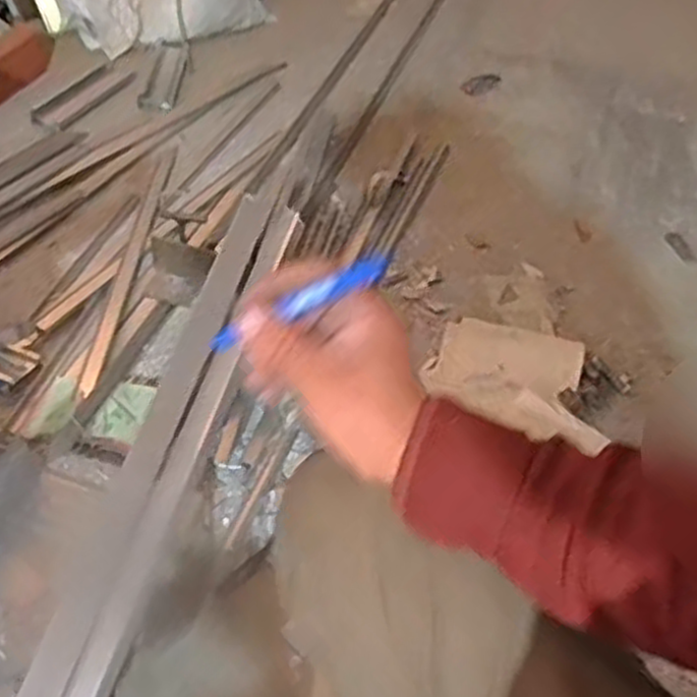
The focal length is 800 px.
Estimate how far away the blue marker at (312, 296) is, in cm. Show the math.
Opposite edges: (211, 348), (391, 260)
Actual size across the view ≈ 10.2 cm
Size in the image = √((391 − 211)² + (348 − 260)²) = 200 px
Depth = focal length × actual size / size in the image = 800 × 10.2 / 200 = 40.8 cm
